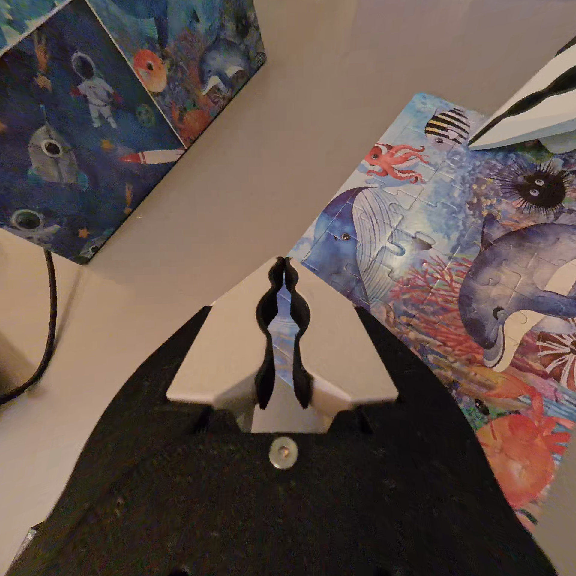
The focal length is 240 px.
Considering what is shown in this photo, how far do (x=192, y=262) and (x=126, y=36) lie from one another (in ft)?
0.554

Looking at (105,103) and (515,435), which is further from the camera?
(105,103)

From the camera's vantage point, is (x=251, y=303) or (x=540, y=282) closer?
(x=251, y=303)

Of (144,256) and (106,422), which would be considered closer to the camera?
(106,422)

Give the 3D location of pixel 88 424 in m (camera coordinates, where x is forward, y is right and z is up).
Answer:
(0.175, -0.144, -0.099)

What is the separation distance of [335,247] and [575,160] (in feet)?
0.711

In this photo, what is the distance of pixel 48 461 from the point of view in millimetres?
170

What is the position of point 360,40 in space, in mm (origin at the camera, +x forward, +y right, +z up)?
(279, 84, 286)

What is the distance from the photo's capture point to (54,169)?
0.573 feet

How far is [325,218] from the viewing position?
0.211m

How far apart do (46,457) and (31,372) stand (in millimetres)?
65

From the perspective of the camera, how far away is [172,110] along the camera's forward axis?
22.2cm

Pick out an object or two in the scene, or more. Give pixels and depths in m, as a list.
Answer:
- printed cardboard box [93,124]: 0.182 m

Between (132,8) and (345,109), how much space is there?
186 mm

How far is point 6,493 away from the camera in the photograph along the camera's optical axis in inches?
6.54

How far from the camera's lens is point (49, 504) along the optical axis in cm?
16.2

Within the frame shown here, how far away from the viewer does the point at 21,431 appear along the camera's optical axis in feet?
0.583

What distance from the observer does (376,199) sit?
21.1 centimetres
